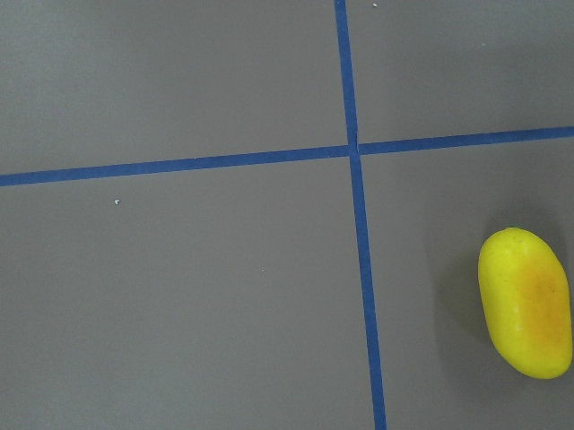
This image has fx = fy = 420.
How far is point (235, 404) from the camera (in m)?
0.363
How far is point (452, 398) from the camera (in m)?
0.365
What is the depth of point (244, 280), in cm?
36.6
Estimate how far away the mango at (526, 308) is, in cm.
33.2
